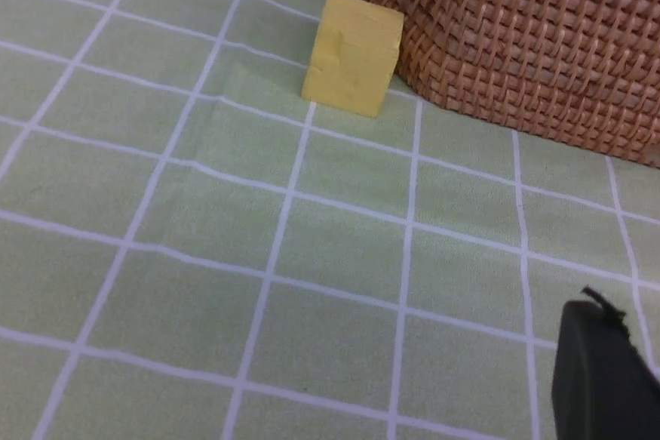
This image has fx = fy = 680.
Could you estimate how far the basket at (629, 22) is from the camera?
Roughly 27.0 centimeters.

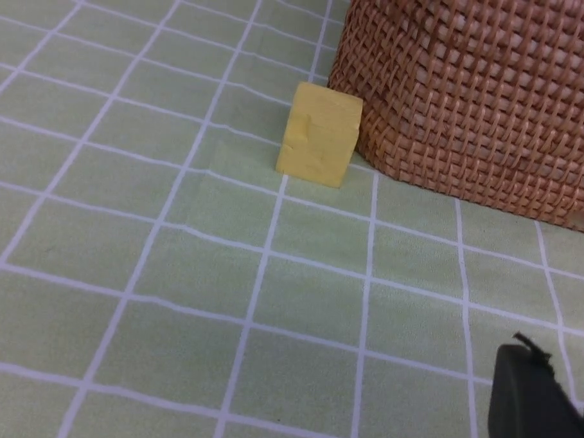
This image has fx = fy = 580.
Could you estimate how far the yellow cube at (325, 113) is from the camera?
Roughly 27.2 centimeters.

